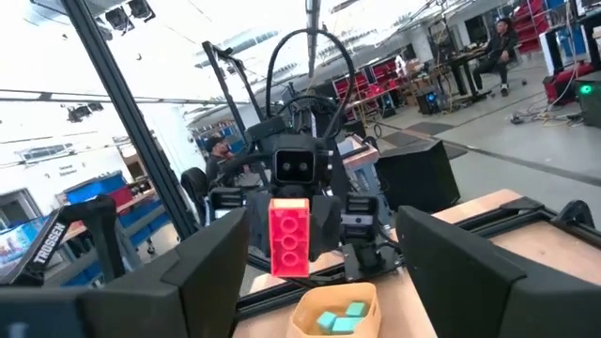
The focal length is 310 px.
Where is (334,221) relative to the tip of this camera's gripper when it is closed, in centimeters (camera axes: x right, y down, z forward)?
(2.8, 4.1, 22.1)

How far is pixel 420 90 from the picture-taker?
565.9 centimetres

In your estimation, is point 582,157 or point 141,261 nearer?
point 582,157

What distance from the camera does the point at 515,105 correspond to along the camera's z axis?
449.0cm

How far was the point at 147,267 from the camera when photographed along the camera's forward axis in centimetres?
6.3

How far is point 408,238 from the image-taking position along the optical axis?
0.319ft

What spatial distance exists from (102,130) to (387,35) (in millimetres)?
4830

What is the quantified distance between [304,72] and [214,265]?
523.8cm

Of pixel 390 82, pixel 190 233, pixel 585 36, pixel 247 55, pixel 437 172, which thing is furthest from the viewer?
pixel 390 82

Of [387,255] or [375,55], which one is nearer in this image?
[387,255]

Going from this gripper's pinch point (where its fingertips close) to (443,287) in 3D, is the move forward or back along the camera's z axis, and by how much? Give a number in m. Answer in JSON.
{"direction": "back", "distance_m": 0.031}

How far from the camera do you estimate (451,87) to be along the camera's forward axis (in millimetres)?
5601

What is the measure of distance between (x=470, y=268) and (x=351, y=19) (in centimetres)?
561.3

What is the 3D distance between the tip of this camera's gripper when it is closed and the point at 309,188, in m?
0.242

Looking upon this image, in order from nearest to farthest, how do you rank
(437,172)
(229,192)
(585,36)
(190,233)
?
(229,192), (190,233), (437,172), (585,36)

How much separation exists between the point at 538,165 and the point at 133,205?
4.290 m

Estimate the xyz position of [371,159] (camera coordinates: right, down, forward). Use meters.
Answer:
(0.431, -0.043, 1.823)

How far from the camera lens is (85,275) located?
10.056 feet

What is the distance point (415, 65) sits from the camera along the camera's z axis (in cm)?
538.9

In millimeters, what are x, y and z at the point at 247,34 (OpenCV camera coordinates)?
(-810, -2060, 4734)

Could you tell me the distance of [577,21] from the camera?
129.32 inches

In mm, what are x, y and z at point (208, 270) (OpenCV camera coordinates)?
(-20, 23, 68)

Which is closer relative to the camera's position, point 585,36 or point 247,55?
point 585,36

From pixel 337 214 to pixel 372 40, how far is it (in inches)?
213.74

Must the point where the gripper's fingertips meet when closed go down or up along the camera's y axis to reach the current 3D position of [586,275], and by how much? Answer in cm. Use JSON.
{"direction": "down", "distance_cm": 14.7}

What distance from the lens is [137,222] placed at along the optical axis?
146.14 inches
